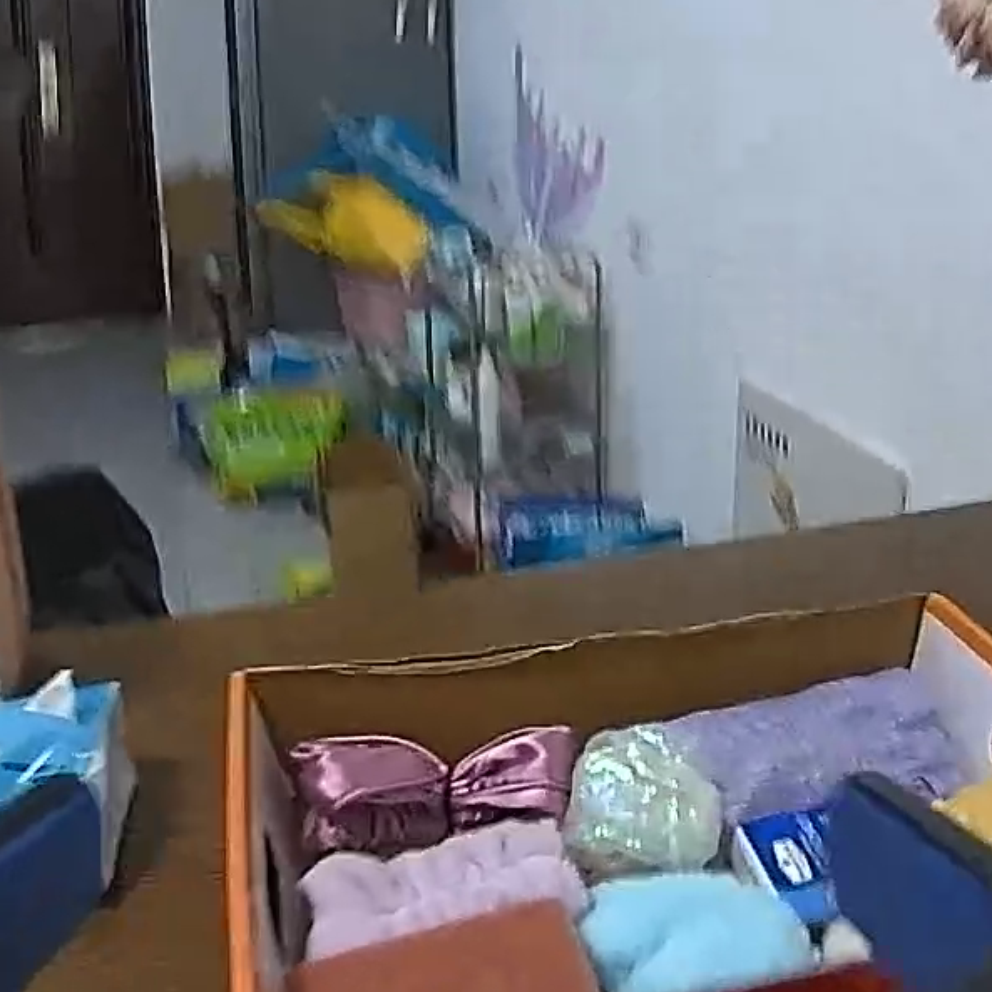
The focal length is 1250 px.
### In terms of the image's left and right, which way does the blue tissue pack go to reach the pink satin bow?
left

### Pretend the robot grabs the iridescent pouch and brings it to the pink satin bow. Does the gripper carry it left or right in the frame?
left

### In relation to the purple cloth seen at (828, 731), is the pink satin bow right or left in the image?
left

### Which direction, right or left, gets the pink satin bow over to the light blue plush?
right

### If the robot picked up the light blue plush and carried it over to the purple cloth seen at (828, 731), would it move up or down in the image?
up

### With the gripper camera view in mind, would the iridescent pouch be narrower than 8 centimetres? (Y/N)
Y

